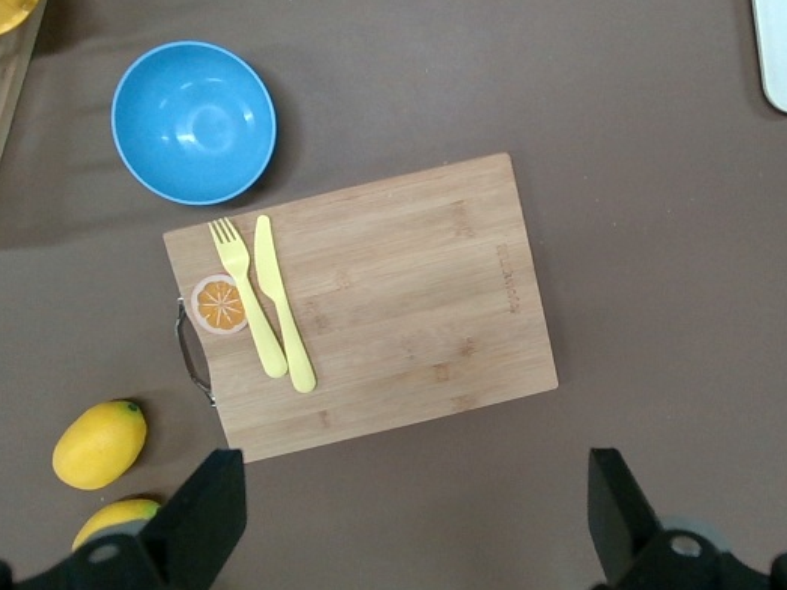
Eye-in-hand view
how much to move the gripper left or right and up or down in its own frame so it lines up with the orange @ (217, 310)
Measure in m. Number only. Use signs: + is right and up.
[-0.213, -0.036]

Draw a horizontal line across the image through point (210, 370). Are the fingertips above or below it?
Below

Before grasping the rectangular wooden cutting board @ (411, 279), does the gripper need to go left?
Yes

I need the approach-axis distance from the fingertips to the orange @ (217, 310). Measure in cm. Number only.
38.0

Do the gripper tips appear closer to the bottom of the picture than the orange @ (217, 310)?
Yes

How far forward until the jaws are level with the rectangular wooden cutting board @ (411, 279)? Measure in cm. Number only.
39.2

